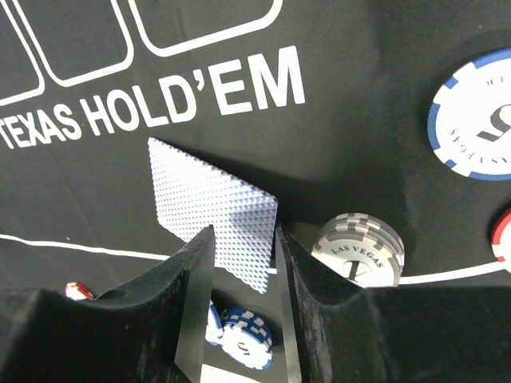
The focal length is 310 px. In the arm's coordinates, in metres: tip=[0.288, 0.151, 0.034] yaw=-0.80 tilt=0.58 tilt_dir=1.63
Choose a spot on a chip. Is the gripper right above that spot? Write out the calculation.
Chip: pixel (469, 117)
Spot straight below the gripper: (257, 220)
Gap right in the image ≈ 0.077 m
Gap up in the image ≈ 0.061 m
Image right, in the arm's axes = (cos(yaw), sin(yaw)) = (cos(-0.80), sin(-0.80)) = (0.697, -0.717)
Image up, in the arm's axes = (-sin(yaw), cos(yaw)) = (0.717, 0.697)
Move = gap right × image right + gap up × image up = 0.077 × (0.697, -0.717) + 0.061 × (0.717, 0.697) = (0.097, -0.013) m
Target = tip + move = (0.288, 0.151) + (0.097, -0.013) = (0.385, 0.138) m
Length of the move = √(0.097² + (-0.013)²) = 0.098 m
Lined up (within 0.02 m)? 0.098 ≥ 0.02, so no
